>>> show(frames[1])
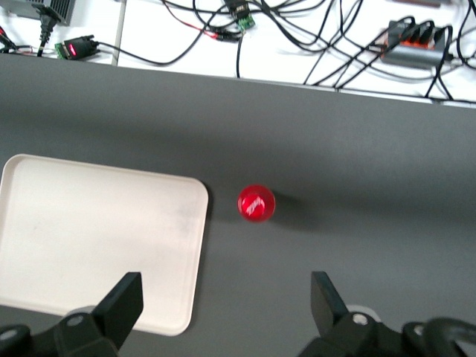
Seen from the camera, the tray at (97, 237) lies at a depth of 51 cm.
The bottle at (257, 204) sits 31 cm from the camera.
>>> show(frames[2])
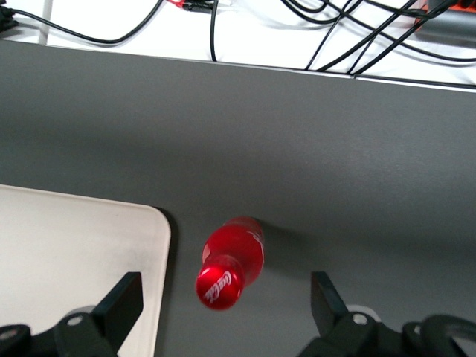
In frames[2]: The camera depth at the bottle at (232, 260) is 17 cm.
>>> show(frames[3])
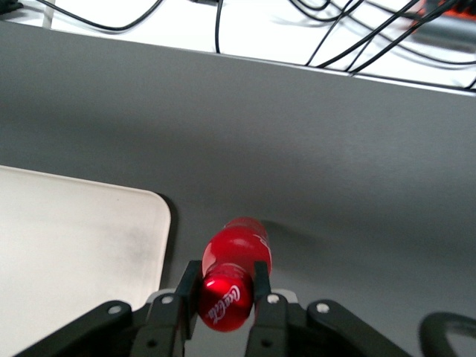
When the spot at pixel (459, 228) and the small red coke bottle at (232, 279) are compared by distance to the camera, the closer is the small red coke bottle at (232, 279).
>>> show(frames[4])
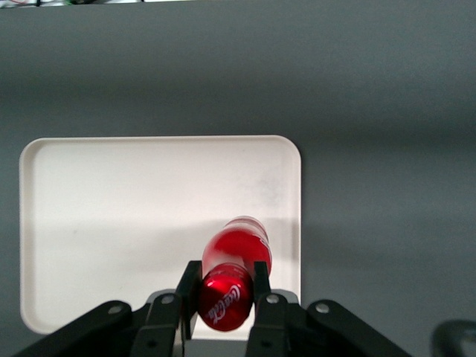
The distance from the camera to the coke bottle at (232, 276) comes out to 14 cm.
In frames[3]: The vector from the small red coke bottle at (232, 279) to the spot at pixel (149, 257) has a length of 25 cm.
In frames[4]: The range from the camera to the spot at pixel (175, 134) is 39 cm.
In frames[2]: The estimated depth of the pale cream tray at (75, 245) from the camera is 35 cm.
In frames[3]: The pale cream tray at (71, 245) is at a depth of 36 cm.
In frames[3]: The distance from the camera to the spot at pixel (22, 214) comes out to 36 cm.
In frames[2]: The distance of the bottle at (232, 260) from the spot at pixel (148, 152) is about 22 cm.
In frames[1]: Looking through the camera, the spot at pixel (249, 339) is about 48 cm away.
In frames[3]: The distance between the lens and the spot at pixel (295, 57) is 37 cm.
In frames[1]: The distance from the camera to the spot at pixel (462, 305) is 46 cm.
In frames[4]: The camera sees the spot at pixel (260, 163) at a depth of 38 cm.
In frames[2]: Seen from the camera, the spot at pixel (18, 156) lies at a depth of 36 cm.
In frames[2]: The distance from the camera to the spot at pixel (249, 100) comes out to 35 cm.
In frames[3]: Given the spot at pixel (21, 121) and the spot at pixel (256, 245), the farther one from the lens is the spot at pixel (21, 121).
